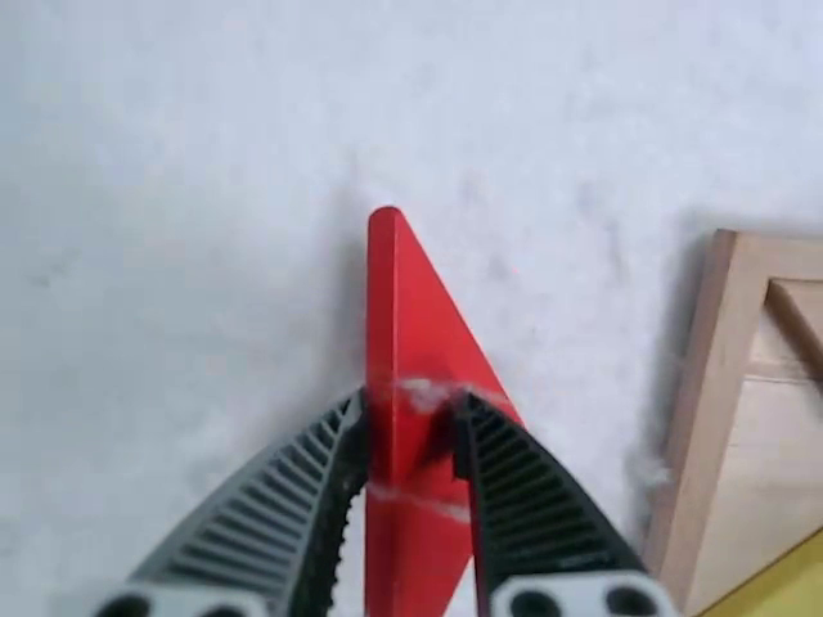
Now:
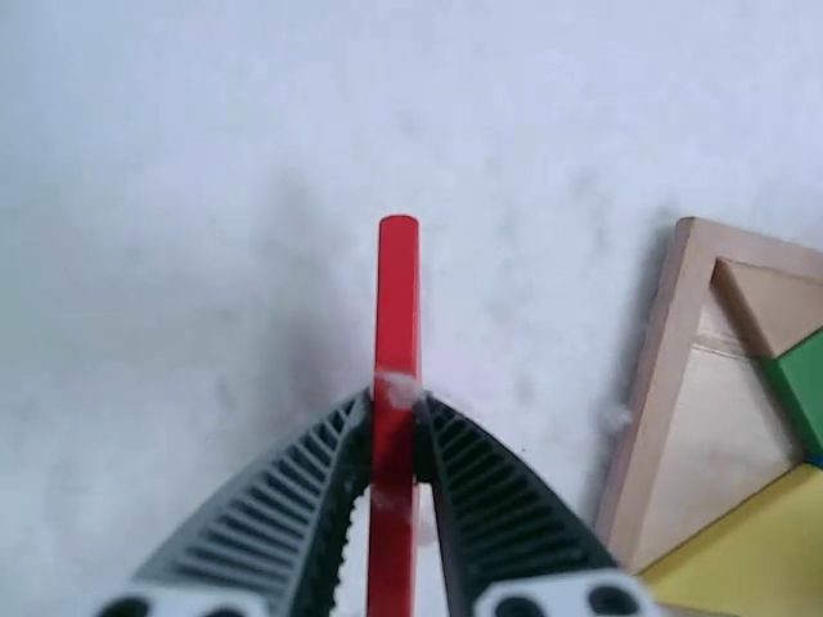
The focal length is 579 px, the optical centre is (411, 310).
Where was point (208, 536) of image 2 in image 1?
on the gripper
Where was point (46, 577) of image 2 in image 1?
out of view
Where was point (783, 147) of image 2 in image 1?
out of view
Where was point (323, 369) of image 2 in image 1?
hidden
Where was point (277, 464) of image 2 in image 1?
on the gripper
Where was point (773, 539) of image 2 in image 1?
out of view
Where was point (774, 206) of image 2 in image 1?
out of view
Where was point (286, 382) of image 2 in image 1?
hidden
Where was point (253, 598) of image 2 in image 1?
on the gripper
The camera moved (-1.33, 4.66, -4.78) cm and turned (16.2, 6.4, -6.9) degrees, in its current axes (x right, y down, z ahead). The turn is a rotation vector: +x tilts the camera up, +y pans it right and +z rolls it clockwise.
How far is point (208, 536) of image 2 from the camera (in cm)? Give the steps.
Same point in image 1: it moves with the camera, so can't triangulate
Depth by eye ~ 8.6 cm
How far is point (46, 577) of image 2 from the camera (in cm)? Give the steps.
Same point in image 1: out of view, so can't triangulate
Depth by eye ~ 15.7 cm
